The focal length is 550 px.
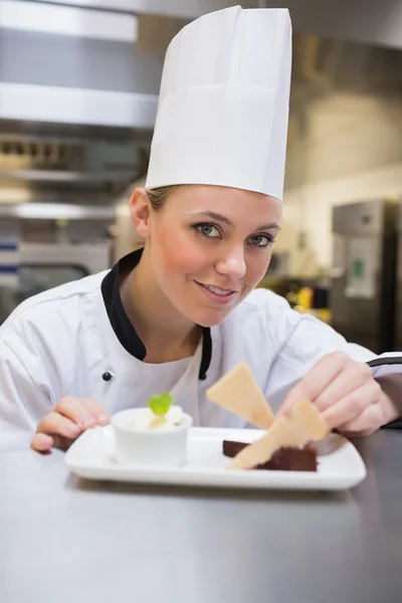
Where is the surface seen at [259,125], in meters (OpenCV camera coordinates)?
(0.09, -0.28, 0.88)

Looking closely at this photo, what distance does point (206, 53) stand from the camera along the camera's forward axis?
90 centimetres

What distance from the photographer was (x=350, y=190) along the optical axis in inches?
141

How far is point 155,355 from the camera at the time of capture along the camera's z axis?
109 centimetres

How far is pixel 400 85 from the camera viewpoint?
1940 millimetres

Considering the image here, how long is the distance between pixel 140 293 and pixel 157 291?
1.8 inches

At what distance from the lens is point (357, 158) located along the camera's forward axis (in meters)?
3.45

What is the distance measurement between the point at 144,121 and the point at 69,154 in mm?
401

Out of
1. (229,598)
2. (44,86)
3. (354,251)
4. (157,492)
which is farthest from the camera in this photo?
(354,251)

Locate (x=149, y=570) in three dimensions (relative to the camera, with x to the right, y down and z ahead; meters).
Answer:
(-0.04, 0.19, 0.39)

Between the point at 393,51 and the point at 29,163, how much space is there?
138 cm

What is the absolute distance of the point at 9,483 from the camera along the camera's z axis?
54cm

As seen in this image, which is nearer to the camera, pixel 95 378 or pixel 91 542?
pixel 91 542

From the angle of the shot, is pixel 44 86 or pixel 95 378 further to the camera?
pixel 44 86

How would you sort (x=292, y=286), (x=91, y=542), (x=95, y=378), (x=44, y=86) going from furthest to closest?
(x=292, y=286), (x=44, y=86), (x=95, y=378), (x=91, y=542)

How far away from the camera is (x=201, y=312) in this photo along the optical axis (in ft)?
2.91

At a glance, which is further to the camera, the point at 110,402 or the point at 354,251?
the point at 354,251

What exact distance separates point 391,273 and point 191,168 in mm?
2229

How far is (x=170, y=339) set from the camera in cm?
111

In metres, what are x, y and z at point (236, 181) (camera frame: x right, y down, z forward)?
(0.05, -0.18, 0.83)

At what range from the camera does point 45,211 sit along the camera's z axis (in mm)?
2211

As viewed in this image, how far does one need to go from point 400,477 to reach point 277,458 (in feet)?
0.43

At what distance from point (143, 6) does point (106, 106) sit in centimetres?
57
